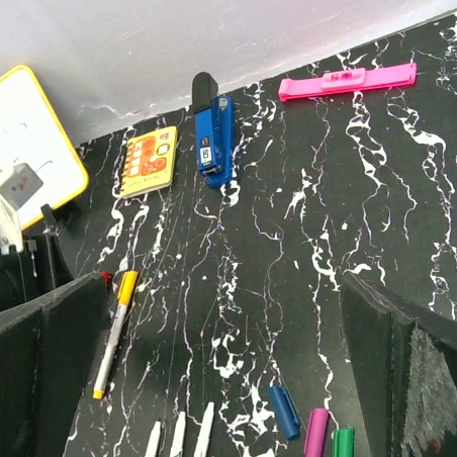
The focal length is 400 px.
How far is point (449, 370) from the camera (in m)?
0.075
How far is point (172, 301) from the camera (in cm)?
42.9
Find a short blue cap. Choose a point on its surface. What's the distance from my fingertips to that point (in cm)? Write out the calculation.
Where the fingertips would meet: pixel (222, 281), depth ≈ 14.9 cm
Short blue cap: pixel (283, 413), depth ≈ 31.7 cm
Ahead = object depth - fingertip depth = 31.7 - 14.9 = 16.8 cm
Right of the fingertips ≈ 3.9 cm
Down from the fingertips ≈ 12.5 cm
Total distance = sqrt(ahead^2 + right^2 + down^2) = sqrt(16.8^2 + 3.9^2 + 12.5^2) = 21.3 cm
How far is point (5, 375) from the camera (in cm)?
8.2
